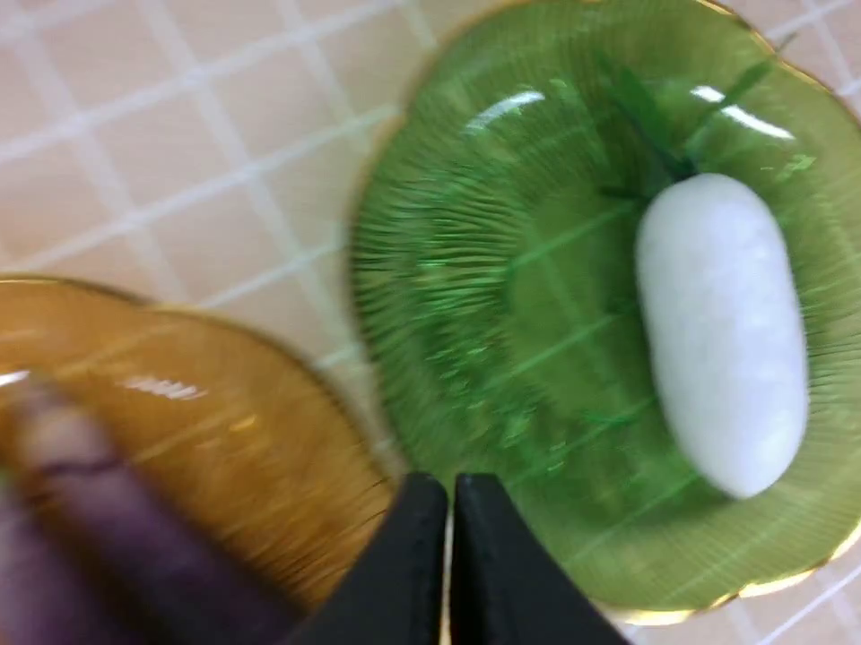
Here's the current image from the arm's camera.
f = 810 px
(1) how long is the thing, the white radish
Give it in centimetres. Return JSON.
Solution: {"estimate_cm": 11.8}
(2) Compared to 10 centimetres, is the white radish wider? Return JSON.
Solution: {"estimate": false}
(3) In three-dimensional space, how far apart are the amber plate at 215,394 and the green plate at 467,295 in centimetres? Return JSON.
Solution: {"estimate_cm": 9.8}
